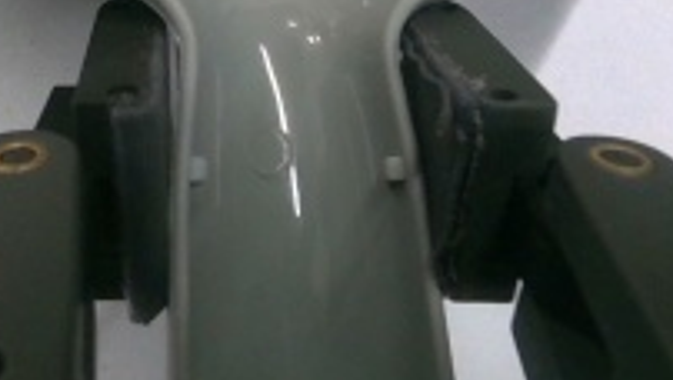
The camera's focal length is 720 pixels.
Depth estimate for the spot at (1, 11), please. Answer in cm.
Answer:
11.3 centimetres.
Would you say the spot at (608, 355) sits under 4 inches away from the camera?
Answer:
Yes.
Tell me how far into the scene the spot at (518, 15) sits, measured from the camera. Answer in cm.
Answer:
14.6 centimetres.
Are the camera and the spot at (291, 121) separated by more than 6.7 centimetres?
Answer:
Yes.
